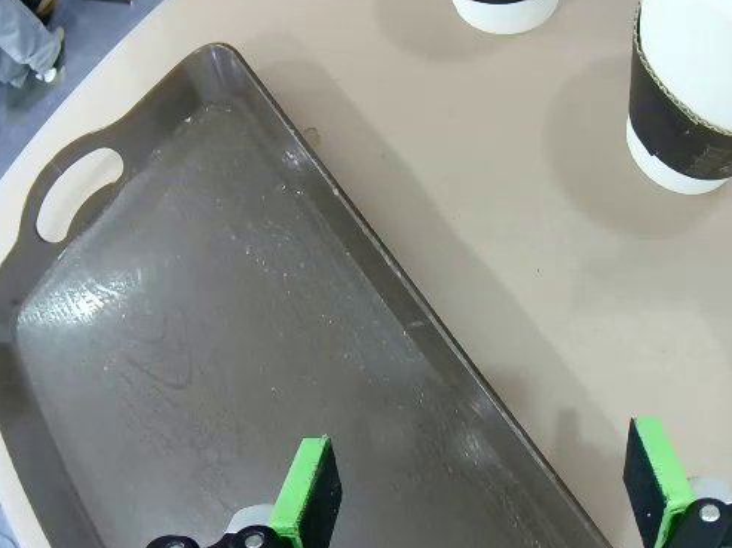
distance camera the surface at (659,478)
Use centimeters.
around 10.5 cm
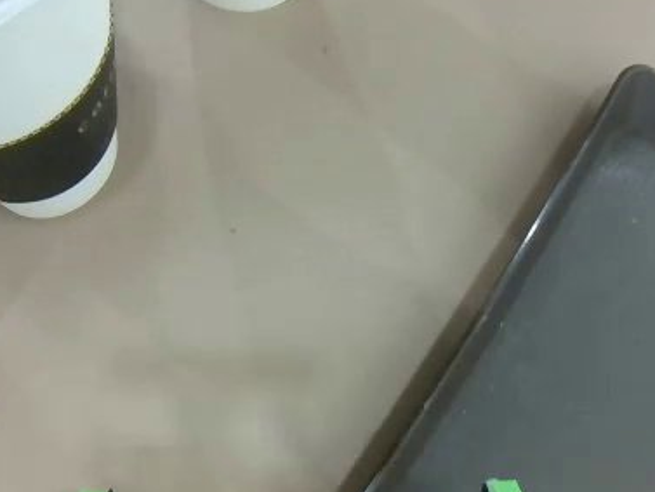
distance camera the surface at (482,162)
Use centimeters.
around 28.7 cm
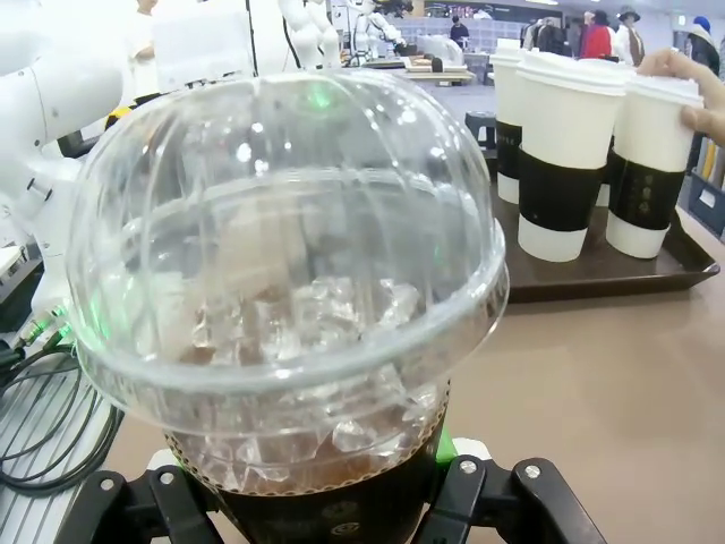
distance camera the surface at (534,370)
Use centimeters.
around 24.7 cm
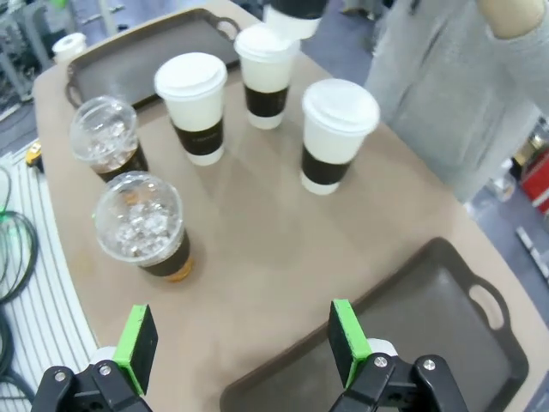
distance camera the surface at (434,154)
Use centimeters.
around 55.7 cm
